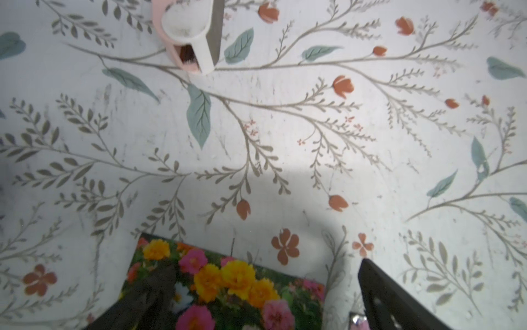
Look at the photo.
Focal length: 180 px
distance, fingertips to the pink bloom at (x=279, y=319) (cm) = 2.8
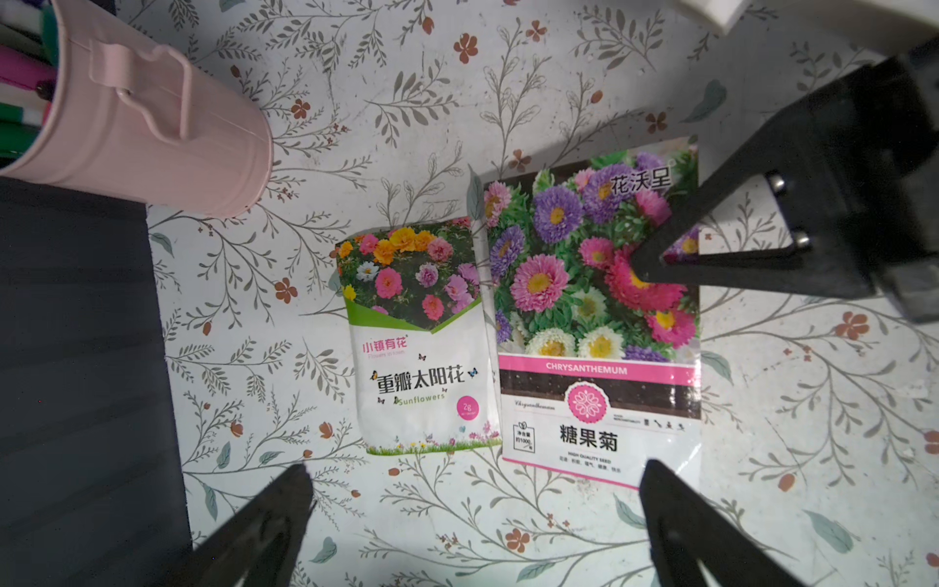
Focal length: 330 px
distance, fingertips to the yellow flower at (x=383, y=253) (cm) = 16.6
